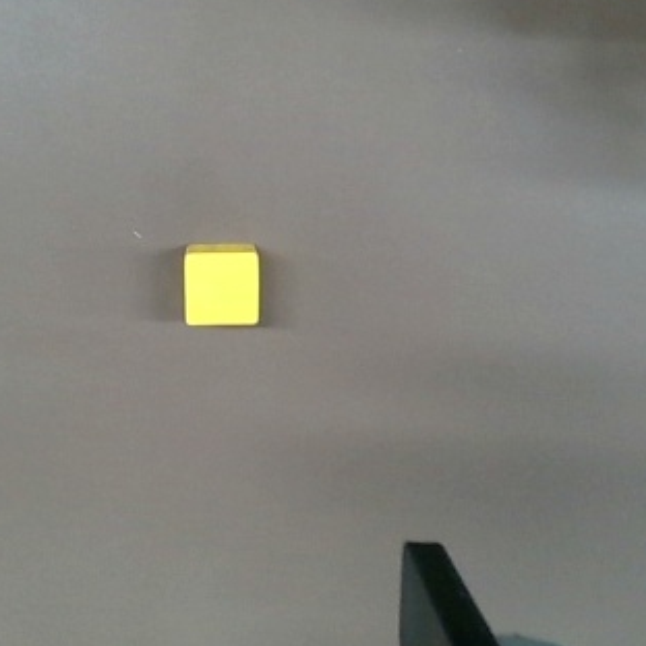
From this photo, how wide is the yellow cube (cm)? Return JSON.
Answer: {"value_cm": 5.0}
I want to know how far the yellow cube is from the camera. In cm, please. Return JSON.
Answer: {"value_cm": 53.7}
